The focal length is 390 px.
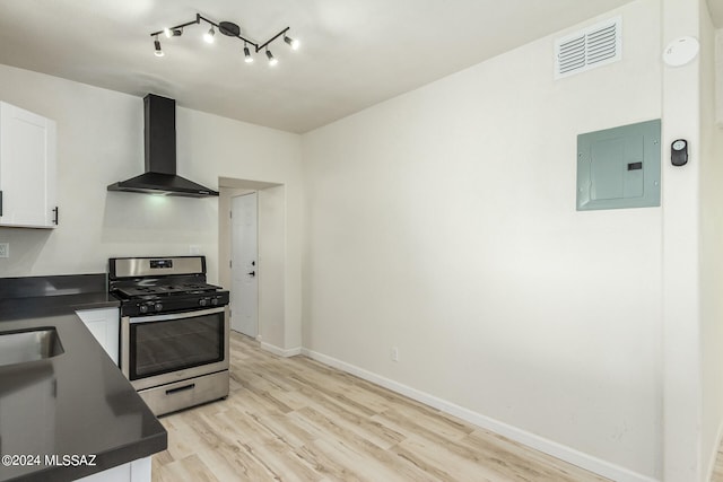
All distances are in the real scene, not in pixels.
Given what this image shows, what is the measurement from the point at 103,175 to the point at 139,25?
1479 mm

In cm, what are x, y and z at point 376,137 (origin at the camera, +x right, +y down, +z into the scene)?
(14, -97, 359)

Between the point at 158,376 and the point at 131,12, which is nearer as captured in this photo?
the point at 131,12

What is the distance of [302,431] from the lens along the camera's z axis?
2.68 metres

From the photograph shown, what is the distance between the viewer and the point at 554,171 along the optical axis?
93.5 inches

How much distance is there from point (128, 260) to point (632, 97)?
376 cm

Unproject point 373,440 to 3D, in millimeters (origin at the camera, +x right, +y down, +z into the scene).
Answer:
(79, 1324, 2561)

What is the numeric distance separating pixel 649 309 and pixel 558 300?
45 centimetres

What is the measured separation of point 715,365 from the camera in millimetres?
2346

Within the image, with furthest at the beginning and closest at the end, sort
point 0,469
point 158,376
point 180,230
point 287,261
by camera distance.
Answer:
point 287,261, point 180,230, point 158,376, point 0,469

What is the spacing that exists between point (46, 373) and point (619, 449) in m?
2.64

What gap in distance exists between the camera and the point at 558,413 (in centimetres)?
235

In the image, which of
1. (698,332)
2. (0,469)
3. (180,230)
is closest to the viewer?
(0,469)

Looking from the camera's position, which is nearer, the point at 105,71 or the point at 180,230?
the point at 105,71

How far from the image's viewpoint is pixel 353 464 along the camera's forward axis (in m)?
2.29

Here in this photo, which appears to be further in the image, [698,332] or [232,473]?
[232,473]

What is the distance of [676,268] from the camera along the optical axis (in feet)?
6.28

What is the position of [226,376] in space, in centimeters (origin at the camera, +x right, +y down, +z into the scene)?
(-112, 113, 321)

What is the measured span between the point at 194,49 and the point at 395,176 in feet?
5.85

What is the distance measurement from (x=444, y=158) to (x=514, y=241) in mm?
858

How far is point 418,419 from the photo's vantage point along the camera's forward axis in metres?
2.86

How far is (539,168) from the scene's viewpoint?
244 cm

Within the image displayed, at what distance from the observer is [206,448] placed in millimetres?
2451
